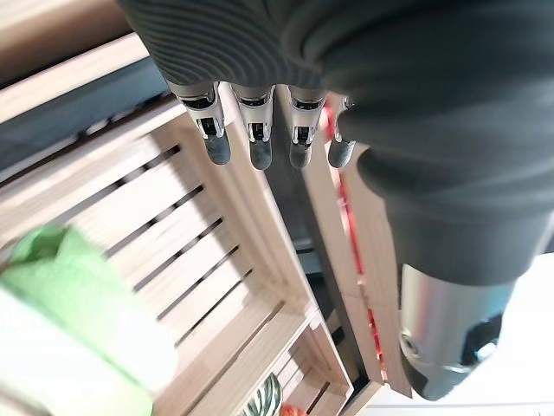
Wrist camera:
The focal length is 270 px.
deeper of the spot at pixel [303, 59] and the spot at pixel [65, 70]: the spot at pixel [65, 70]
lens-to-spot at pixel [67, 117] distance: 9.2 inches
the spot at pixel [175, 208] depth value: 18.1 inches
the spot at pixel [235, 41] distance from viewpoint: 2.8 inches
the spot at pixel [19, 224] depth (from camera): 12.8 inches
